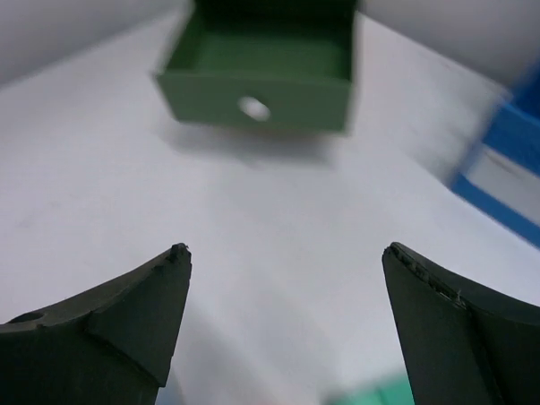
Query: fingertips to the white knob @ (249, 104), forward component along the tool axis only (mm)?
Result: approximately 194 mm
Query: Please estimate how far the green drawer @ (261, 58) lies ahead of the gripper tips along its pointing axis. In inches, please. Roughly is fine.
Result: approximately 12 in
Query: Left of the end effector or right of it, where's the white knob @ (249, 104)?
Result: left
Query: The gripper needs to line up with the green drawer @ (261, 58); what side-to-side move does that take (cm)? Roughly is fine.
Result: left 3 cm
